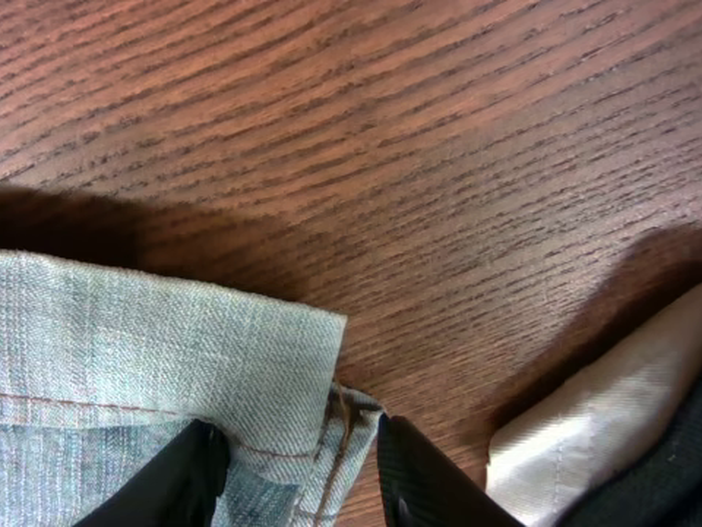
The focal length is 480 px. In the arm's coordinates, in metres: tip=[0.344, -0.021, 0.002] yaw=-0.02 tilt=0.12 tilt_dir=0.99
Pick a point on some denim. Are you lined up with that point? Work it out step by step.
Denim: pixel (32, 363)
Going straight down, the gripper lands at: (299, 412)
Error right in the image ≈ -0.054 m
Error up in the image ≈ 0.012 m
Image right, in the arm's axes = (cos(yaw), sin(yaw)) = (cos(-0.02), sin(-0.02)) = (1.000, -0.020)
Image up, in the arm's axes = (-sin(yaw), cos(yaw)) = (0.020, 1.000)
Move = error right × image right + error up × image up = -0.054 × (1.000, -0.020) + 0.012 × (0.020, 1.000) = (-0.054, 0.013) m
Goal = tip + move = (0.344, -0.021) + (-0.054, 0.013) = (0.290, -0.008) m
Length of the move = √((-0.054)² + 0.013²) = 0.056 m
Lined up (within 0.02 m)? 0.056 ≥ 0.02, so no
